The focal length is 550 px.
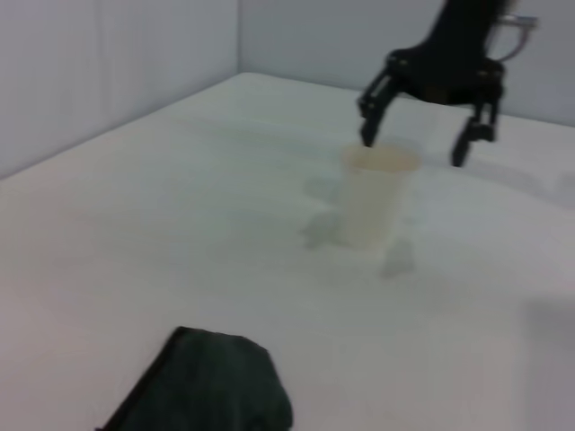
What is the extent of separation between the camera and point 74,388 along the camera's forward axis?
32.1cm

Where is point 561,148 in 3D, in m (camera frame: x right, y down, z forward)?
(0.386, -0.096, 0.765)

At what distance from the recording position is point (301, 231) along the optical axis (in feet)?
1.66

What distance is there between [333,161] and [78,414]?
43.6 centimetres

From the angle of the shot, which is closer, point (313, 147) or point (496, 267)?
point (496, 267)

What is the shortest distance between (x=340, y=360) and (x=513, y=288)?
179 millimetres

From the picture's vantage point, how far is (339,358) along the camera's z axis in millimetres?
361

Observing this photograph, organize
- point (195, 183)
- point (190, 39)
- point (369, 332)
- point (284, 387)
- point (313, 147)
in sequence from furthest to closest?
point (190, 39) → point (313, 147) → point (195, 183) → point (369, 332) → point (284, 387)

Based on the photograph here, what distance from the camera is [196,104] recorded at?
0.81 m

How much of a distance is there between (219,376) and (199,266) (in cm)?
12.8

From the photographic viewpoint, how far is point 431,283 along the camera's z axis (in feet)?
1.46

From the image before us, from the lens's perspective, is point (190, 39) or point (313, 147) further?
point (190, 39)

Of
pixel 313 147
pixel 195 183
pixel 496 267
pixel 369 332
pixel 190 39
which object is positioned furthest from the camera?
pixel 190 39

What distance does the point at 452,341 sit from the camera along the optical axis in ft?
1.26

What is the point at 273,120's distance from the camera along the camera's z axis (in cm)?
77.6

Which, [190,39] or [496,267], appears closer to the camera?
[496,267]

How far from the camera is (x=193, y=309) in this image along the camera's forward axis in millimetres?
393

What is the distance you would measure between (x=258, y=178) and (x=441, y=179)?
0.21 meters

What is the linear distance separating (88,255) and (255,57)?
630mm

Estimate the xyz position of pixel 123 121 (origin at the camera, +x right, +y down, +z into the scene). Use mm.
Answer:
(-206, -126, 716)

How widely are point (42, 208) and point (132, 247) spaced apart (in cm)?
10.8

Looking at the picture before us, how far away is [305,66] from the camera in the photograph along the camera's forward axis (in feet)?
3.13

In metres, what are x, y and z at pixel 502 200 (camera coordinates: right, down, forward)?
(0.240, -0.019, 0.599)
